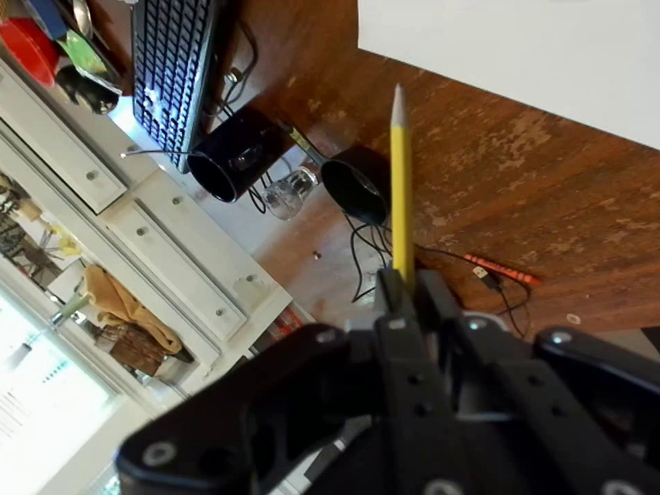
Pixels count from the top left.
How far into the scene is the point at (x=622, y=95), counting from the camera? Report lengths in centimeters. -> 33.7 centimeters
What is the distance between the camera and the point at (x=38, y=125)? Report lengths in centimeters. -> 172.5 centimeters
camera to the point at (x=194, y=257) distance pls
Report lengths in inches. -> 75.7 inches
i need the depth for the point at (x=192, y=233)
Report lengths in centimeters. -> 192.6 centimeters
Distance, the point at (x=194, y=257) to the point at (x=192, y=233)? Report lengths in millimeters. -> 93 millimeters
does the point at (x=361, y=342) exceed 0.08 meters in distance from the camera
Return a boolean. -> true
